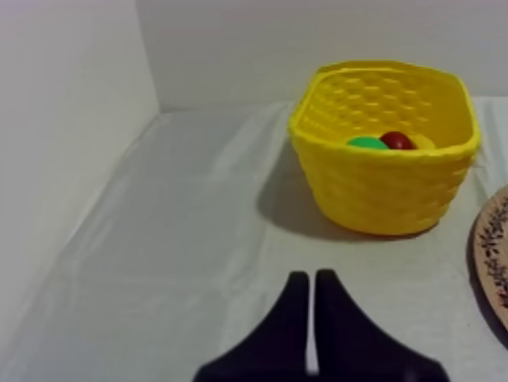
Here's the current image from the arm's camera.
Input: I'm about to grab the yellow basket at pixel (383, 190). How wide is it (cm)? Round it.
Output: 18cm
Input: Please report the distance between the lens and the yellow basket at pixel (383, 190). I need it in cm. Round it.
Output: 37cm
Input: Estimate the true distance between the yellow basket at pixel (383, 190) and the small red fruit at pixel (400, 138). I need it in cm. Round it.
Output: 14cm
